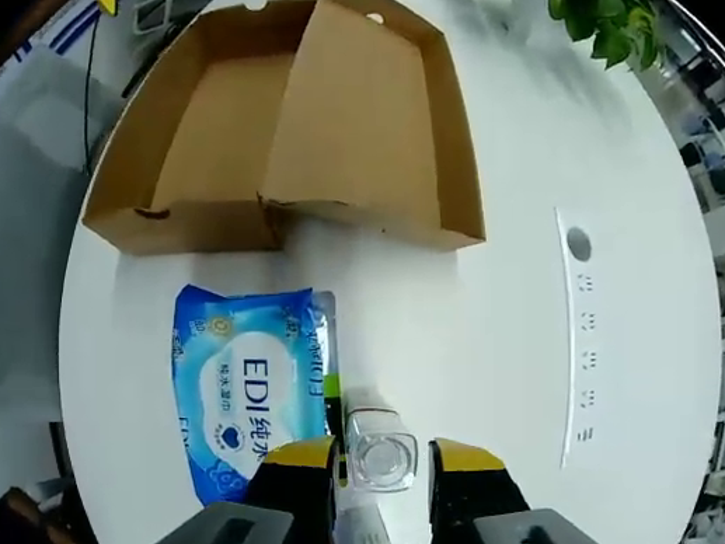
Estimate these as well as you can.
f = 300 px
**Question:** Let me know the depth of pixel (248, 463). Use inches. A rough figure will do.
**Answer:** The depth is 7 inches.

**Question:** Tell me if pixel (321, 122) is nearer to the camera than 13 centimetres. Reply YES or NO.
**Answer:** NO

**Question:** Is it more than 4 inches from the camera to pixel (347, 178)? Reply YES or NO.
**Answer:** YES

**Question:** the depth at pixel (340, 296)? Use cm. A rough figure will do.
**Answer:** Roughly 23 centimetres from the viewpoint.

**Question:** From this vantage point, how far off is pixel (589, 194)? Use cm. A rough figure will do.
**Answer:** I'd say 29 centimetres.

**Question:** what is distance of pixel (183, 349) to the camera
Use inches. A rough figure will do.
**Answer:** The camera is 7 inches from pixel (183, 349).

